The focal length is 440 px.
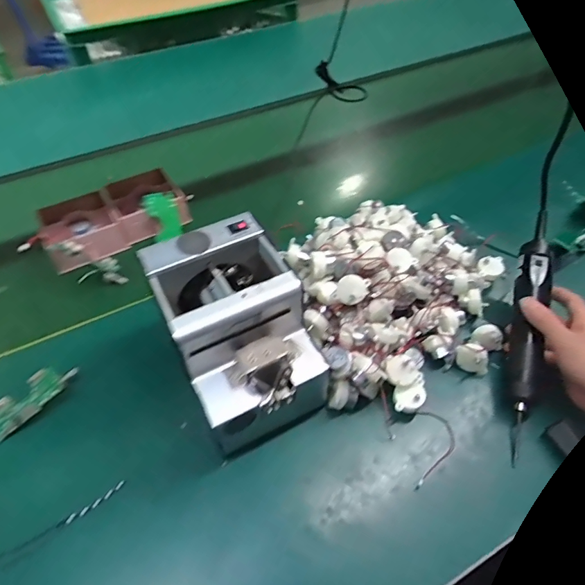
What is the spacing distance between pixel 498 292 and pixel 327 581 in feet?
1.34

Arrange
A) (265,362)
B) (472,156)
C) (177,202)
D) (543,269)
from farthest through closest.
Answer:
(472,156), (177,202), (543,269), (265,362)

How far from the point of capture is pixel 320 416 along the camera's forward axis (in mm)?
474

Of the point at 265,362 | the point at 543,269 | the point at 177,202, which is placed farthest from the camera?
the point at 177,202

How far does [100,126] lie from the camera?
1234 millimetres

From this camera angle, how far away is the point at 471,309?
556 millimetres

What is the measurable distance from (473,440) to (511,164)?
0.78 m

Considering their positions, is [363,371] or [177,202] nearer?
[363,371]

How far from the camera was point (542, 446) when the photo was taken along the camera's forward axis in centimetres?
45.8

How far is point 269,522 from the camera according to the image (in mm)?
457

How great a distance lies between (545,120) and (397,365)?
2.101 feet

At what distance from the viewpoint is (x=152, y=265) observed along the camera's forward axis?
0.42m

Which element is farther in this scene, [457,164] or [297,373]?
[457,164]

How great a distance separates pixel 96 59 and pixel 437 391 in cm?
114.7

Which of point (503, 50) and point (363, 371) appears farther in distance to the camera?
point (503, 50)

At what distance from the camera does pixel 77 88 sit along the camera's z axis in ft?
3.76

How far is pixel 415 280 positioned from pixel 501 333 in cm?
11.5

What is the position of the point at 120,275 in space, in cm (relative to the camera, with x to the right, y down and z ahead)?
(-23.7, -2.3, 60.7)

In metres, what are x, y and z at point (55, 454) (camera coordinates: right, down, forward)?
(-0.242, 0.166, 0.450)

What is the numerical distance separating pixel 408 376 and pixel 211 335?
21.4 cm

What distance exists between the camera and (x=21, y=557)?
40.4 centimetres

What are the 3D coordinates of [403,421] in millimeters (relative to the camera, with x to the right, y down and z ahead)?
(120, 139, 474)

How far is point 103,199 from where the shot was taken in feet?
2.25
